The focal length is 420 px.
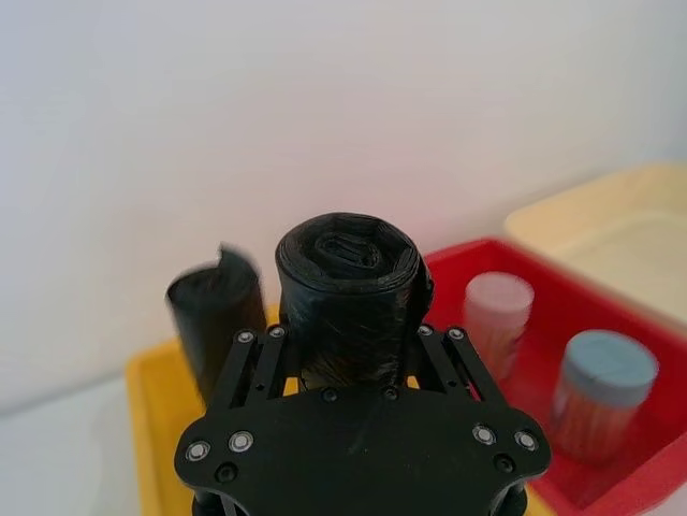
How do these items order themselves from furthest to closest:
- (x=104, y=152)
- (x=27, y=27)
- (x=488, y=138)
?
(x=488, y=138), (x=104, y=152), (x=27, y=27)

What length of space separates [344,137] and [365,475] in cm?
36.9

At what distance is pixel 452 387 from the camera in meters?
0.141

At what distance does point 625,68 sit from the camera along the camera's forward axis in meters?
0.578

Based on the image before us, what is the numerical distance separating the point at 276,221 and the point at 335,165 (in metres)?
0.084

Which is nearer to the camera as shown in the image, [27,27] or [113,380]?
[27,27]

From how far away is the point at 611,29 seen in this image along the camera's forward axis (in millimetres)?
529

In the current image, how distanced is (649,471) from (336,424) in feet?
0.796

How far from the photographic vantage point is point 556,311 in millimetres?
412

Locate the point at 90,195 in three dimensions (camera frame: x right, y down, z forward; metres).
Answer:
(-0.206, -0.053, 0.343)

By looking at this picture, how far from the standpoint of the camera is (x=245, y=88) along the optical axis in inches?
14.19

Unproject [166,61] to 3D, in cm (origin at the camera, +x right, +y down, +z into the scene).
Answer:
(-13.6, -15.4, 32.5)

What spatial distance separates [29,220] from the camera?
332 mm

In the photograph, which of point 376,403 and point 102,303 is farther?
point 102,303

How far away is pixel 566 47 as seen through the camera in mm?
509

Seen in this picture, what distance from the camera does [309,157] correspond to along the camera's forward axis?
1.368 feet

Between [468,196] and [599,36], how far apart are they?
25.5cm

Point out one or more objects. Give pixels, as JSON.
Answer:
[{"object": "plain black roll", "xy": [215, 316]}]
